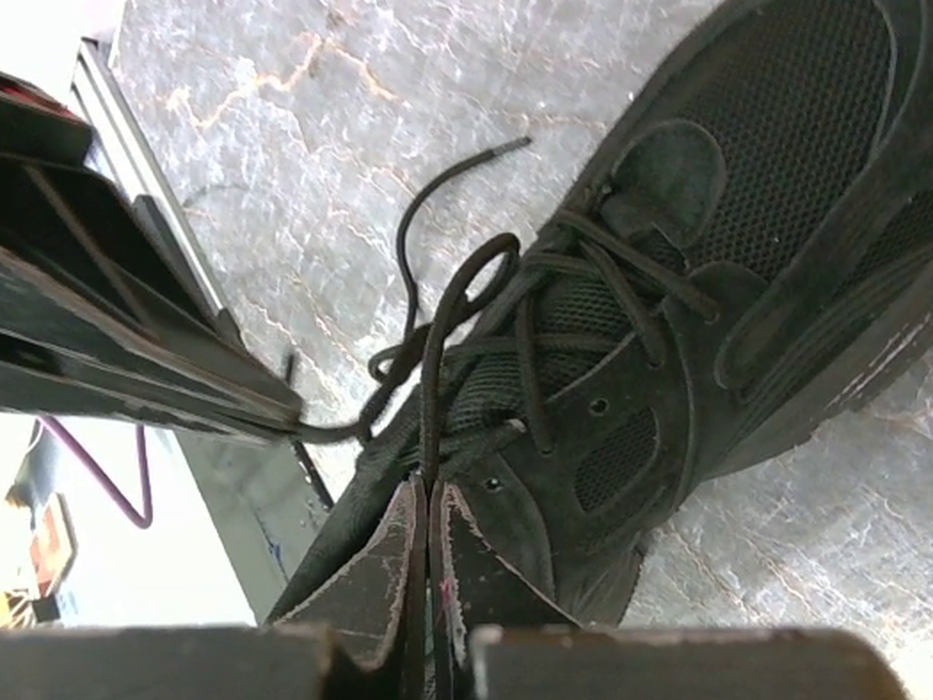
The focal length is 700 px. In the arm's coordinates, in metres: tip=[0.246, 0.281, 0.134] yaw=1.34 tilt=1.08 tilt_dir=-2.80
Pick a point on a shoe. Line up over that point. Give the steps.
Shoe: pixel (777, 228)
Where the gripper would land: (489, 490)
Offset right in the picture ≈ 0.053 m
Offset up in the picture ≈ 0.058 m
Picture right, in the arm's axes = (cos(yaw), sin(yaw)) = (cos(1.34), sin(1.34)) = (0.229, 0.973)
Picture up, in the arm's axes = (-sin(yaw), cos(yaw)) = (-0.973, 0.229)
Move = offset right × picture right + offset up × picture up = 0.053 × (0.229, 0.973) + 0.058 × (-0.973, 0.229) = (-0.044, 0.065) m
New position = tip + move = (0.246, 0.281) + (-0.044, 0.065) = (0.202, 0.346) m
Distance to move = √((-0.044)² + 0.065²) = 0.078 m
Lined up before the move (within 0.02 m)? 0.078 ≥ 0.02, so no
